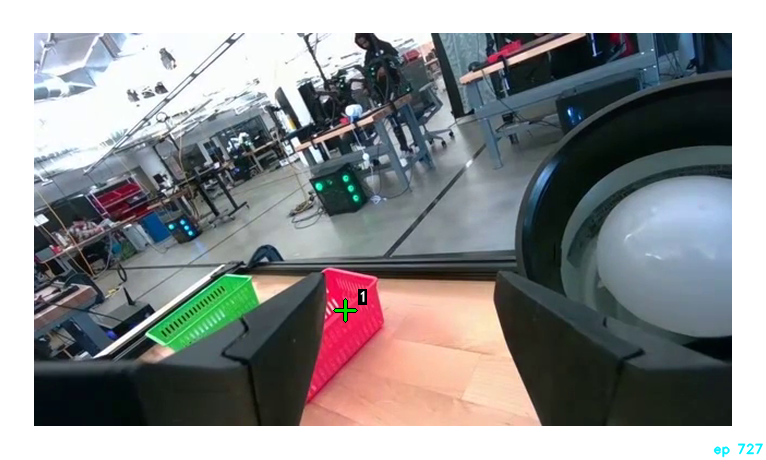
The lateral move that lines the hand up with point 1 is 5 cm to the left.
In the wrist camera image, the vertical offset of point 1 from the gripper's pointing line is 15 cm down.
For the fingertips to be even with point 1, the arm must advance 21 cm.
